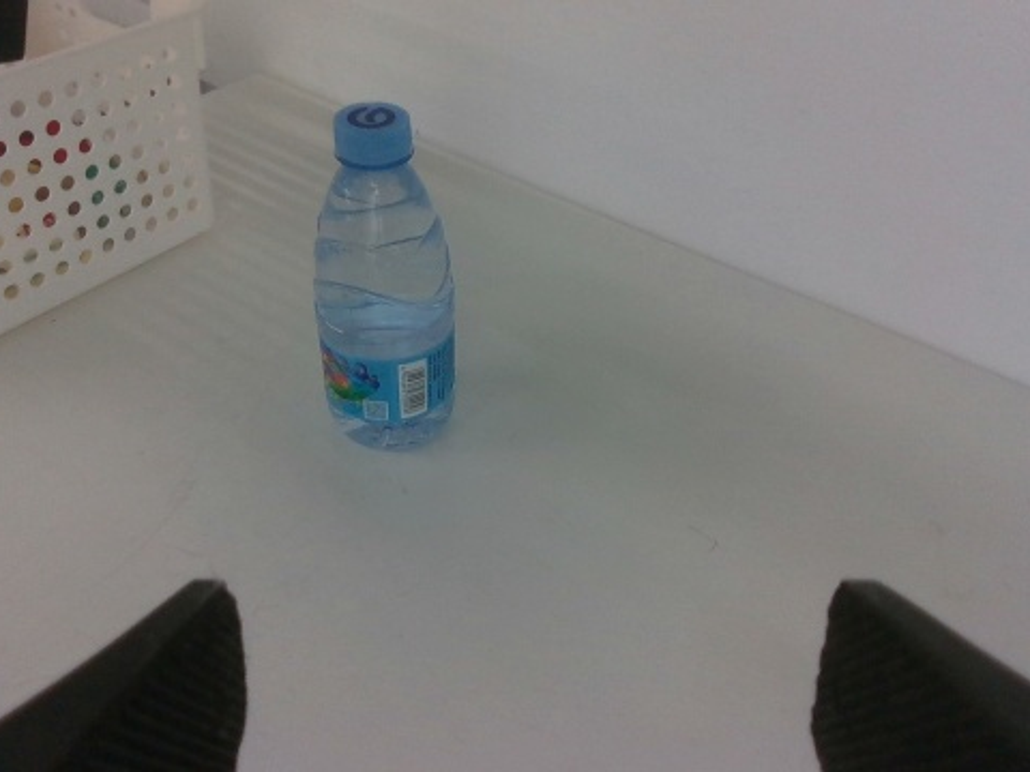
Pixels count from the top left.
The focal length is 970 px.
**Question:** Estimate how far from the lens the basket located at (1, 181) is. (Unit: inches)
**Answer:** It's about 19.8 inches away.

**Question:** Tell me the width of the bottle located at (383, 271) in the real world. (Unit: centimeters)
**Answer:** About 6.0 centimeters.

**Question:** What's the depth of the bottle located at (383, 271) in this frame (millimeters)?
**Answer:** That's 411 millimeters.

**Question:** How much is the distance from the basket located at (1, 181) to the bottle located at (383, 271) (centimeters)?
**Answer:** Looks like 23.2 centimeters.

